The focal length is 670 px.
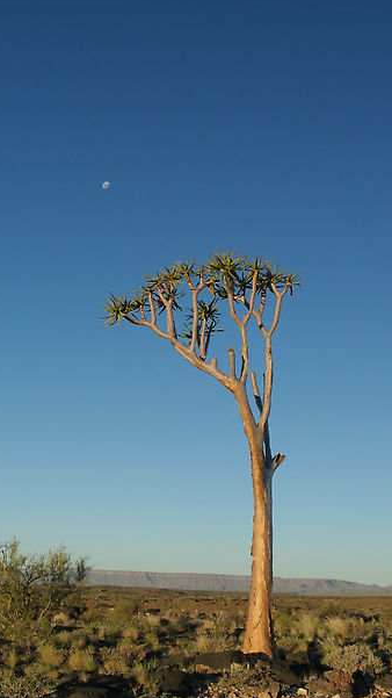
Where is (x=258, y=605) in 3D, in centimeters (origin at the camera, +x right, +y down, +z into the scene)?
(150, 623, 1626)

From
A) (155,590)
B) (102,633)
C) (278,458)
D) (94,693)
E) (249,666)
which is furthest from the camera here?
(155,590)

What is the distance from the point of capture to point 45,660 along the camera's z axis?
1588 centimetres

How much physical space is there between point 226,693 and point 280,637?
814 cm

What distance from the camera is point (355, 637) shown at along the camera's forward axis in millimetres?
20564

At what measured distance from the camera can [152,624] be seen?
78.5 feet

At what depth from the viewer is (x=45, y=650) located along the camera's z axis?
16274mm

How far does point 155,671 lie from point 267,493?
16.6 ft

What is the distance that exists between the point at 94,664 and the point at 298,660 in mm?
4687

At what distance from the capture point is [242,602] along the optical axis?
4664 centimetres

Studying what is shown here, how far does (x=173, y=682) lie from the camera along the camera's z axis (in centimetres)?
1303

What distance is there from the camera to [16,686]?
38.6 ft

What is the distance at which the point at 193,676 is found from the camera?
14280mm

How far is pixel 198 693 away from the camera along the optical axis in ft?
42.7

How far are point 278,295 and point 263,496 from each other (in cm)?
560

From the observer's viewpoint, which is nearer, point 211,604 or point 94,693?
point 94,693

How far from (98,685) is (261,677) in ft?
11.4

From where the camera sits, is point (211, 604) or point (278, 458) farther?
point (211, 604)

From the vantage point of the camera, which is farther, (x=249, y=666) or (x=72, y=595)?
(x=72, y=595)

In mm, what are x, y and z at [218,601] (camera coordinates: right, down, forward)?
(1614, 18018, 47911)

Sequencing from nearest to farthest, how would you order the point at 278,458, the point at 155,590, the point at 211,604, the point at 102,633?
the point at 278,458 → the point at 102,633 → the point at 211,604 → the point at 155,590

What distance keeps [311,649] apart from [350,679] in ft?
17.2

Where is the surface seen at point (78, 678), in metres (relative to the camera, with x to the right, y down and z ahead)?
(-2.35, 6.58, 13.36)
